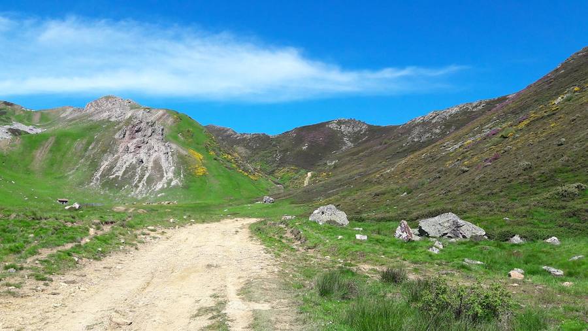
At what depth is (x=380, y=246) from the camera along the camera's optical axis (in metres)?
25.4

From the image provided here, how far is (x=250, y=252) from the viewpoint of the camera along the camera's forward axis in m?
25.3

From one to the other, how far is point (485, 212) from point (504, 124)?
47.1 meters

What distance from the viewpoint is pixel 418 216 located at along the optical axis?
38094 millimetres

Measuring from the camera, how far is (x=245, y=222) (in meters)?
50.7

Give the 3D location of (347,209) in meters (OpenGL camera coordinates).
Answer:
(9.56, -7.80, -57.22)

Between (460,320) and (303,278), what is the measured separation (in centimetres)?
907

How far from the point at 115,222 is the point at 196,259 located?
13.8 m

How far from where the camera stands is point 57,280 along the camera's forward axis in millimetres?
15086

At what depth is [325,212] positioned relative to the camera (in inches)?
1578

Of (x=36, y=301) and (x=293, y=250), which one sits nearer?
(x=36, y=301)

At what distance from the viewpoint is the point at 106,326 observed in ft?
34.4

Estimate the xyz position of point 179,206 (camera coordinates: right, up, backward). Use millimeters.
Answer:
(-25677, -9197, -71750)

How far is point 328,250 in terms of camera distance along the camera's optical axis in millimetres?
25344

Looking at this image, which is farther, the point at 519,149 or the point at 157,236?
the point at 519,149

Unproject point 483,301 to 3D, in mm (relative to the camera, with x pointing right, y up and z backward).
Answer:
(6341, -4545, -10680)

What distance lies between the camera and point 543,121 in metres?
54.5

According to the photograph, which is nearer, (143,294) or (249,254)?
(143,294)

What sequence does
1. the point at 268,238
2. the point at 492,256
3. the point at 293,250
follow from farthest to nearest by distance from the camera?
the point at 268,238 > the point at 293,250 > the point at 492,256

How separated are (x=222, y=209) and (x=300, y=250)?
169 ft

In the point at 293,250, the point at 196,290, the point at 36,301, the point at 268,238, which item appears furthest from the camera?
the point at 268,238

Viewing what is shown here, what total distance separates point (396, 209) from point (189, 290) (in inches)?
1505

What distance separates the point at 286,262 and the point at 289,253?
350cm
